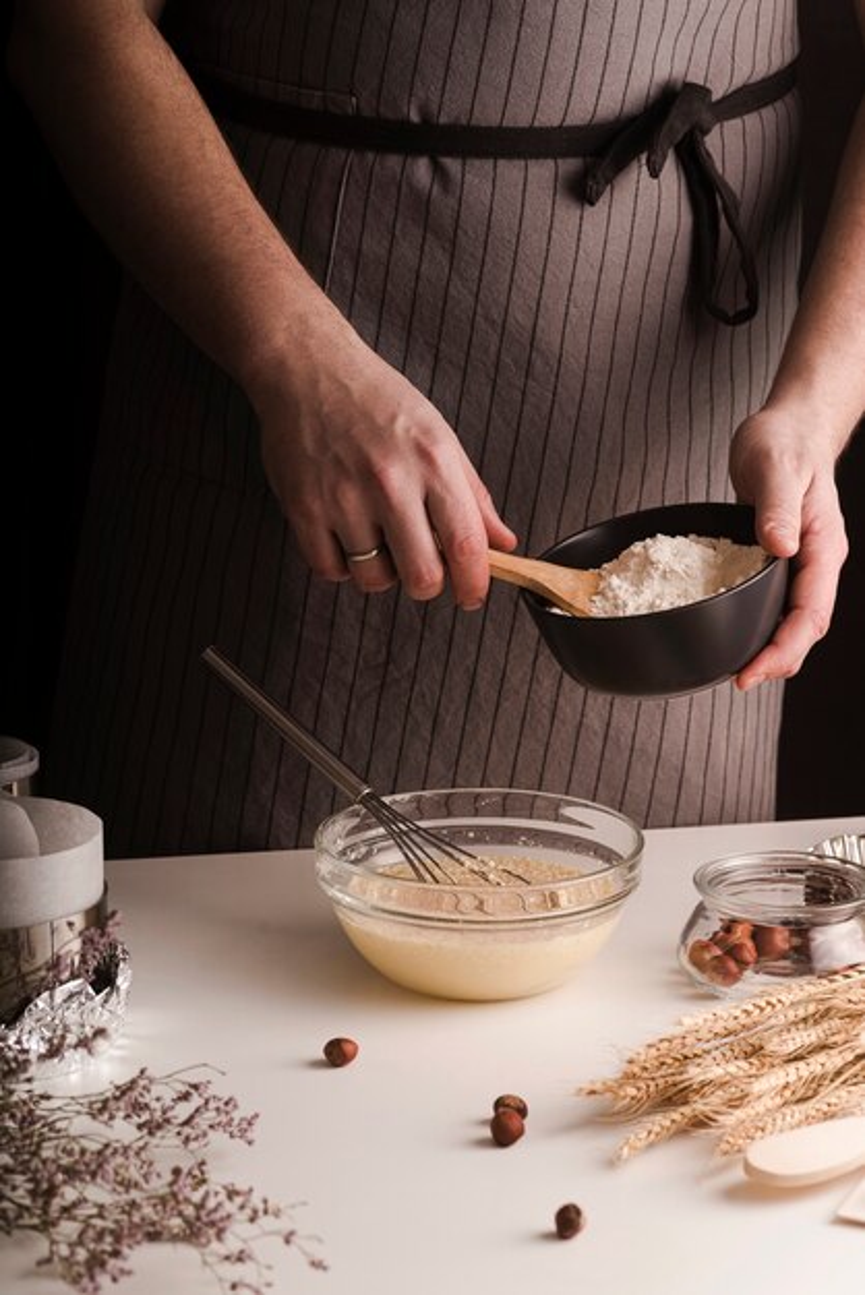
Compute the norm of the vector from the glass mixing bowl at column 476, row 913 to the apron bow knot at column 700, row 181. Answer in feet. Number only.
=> 2.1
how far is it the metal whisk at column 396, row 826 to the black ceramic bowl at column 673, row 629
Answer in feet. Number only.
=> 0.7
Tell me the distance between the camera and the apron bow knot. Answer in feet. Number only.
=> 6.8
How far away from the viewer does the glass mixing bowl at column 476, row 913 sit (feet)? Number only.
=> 5.5
